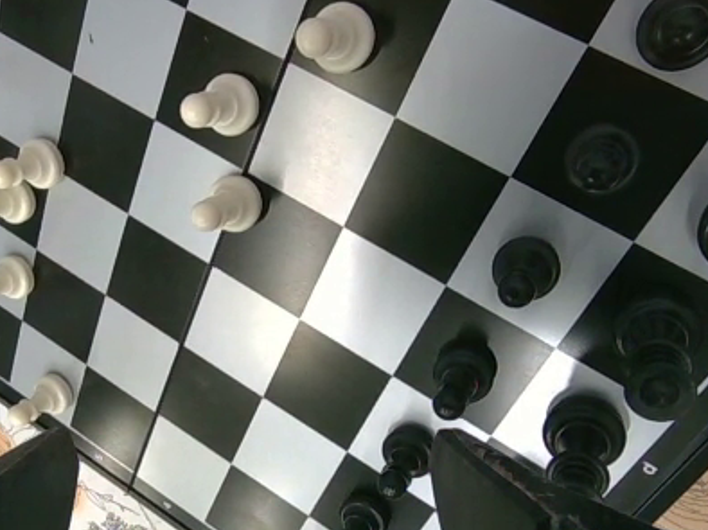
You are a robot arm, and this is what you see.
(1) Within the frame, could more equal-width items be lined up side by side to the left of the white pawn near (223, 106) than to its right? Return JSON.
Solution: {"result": "no"}
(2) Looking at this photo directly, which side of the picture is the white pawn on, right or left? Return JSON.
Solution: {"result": "left"}
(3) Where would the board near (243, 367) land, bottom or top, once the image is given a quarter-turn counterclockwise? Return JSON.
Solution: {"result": "bottom"}
